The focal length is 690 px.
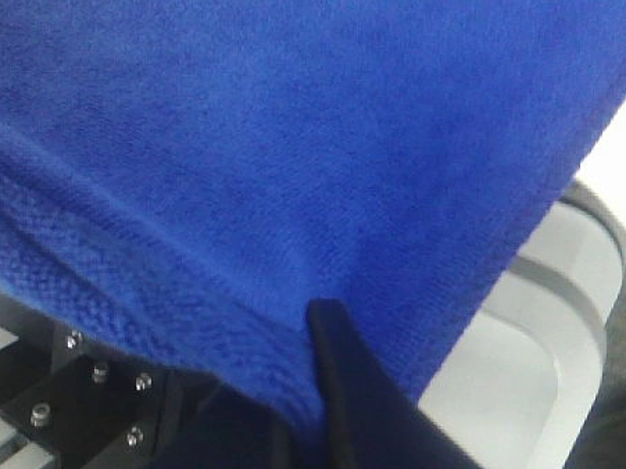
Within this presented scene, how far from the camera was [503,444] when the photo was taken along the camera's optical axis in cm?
56.7

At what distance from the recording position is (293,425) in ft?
0.275

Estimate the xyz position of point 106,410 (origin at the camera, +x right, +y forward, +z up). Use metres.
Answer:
(-0.109, 0.375, -0.092)

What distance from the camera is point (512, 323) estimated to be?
0.540 meters

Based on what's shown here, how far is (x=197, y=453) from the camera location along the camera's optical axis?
76 mm

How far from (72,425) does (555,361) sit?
1.178ft

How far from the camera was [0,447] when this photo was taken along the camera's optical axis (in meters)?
0.340

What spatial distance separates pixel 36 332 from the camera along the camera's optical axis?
1.573 ft

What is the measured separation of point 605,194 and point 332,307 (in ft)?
0.652

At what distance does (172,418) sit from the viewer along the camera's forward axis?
38.3 cm

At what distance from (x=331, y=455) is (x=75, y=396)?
32.3 centimetres

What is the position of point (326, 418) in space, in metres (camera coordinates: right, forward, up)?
(0.002, 0.086, -0.022)

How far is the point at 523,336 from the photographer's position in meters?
0.542

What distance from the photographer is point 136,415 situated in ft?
1.279

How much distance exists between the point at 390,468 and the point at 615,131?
232 mm

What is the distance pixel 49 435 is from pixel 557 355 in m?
0.372

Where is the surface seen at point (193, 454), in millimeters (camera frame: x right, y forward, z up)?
(-13, 75, -23)

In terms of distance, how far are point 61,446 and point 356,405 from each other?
301 mm
